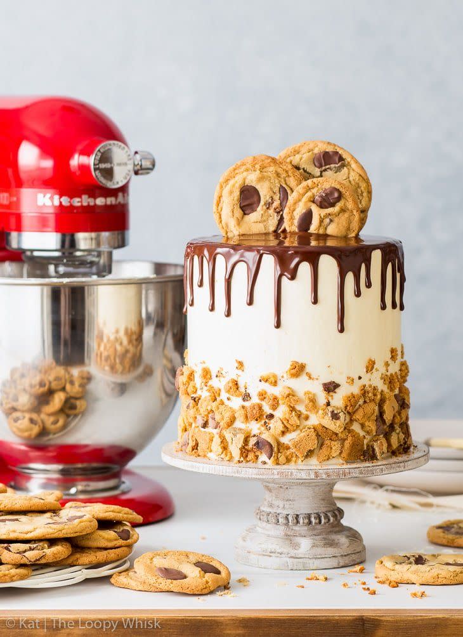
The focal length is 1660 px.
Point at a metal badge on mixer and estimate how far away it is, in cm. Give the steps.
Pixel: (112, 164)
Edges: (111, 140), (113, 187)
Apparent span = √((113 − 111)² + (187 − 140)²) = 47 px
True span ≈ 4.6 cm
Distance = focal length × true span ÷ apparent span = 1660 × 4.6 ÷ 47 = 162.5 cm
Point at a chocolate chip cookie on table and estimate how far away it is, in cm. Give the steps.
Pixel: (174, 573)
Edges: (111, 578), (229, 573)
Apparent span = √((229 − 111)² + (578 − 573)²) = 118 px
True span ≈ 9.9 cm
Distance = focal length × true span ÷ apparent span = 1660 × 9.9 ÷ 118 = 139.3 cm
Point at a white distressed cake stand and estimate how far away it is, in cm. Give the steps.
Pixel: (298, 509)
Edges: (162, 458), (424, 464)
Apparent span = √((424 − 162)² + (464 − 458)²) = 262 px
True span ≈ 23.1 cm
Distance = focal length × true span ÷ apparent span = 1660 × 23.1 ÷ 262 = 146.4 cm
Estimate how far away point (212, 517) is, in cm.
163.4
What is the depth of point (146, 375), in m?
1.614
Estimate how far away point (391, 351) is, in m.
1.456
